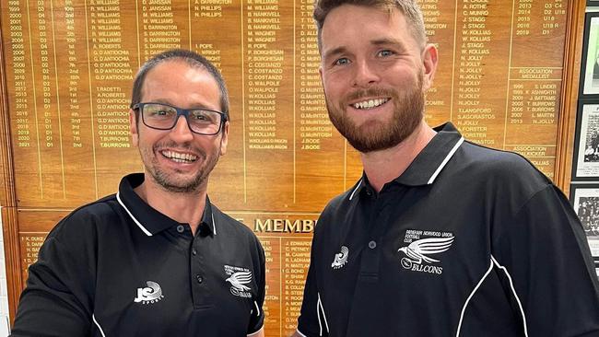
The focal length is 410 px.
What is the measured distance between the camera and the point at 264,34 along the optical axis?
2.10 meters

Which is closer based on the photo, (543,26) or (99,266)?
(99,266)

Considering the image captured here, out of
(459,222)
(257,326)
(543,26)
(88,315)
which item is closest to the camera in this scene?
(459,222)

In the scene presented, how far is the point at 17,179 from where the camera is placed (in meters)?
2.20

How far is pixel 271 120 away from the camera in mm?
2154

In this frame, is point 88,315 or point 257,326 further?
point 257,326

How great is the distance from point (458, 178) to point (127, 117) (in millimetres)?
1732

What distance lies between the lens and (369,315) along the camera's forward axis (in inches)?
42.5

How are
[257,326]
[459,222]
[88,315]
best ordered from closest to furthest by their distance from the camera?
[459,222] < [88,315] < [257,326]

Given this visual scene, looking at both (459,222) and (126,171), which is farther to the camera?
(126,171)

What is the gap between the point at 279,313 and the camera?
2.27 m

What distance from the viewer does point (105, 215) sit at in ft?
4.43

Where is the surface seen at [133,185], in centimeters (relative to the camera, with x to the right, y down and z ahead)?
(-61, 6, 151)

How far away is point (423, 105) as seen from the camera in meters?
1.16

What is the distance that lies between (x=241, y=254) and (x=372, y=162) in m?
0.63

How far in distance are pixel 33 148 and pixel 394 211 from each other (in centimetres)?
200

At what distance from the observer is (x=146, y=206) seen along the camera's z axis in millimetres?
1368

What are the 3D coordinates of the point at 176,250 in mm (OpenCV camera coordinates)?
(-400, 268, 1336)

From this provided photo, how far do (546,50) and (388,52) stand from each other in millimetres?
1409

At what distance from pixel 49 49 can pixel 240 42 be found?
39.0 inches

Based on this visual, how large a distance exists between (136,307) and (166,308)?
0.09 m

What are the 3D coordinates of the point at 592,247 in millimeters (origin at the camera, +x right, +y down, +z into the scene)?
(1580, 425, 2221)

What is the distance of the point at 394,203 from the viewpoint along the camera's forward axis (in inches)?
44.6
